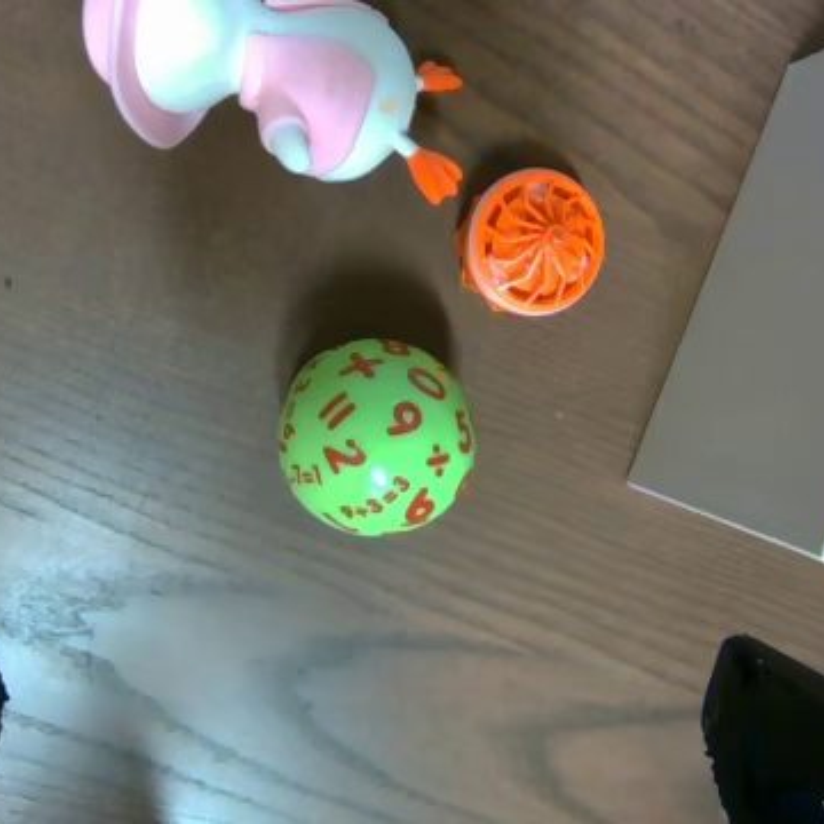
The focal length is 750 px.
The orange disc has a width of 2.1 in.
The green number ball has a width of 2.4 in.
Checking the pink-and-white duck toy against the orange disc, the farther from the camera turns out to be the orange disc.
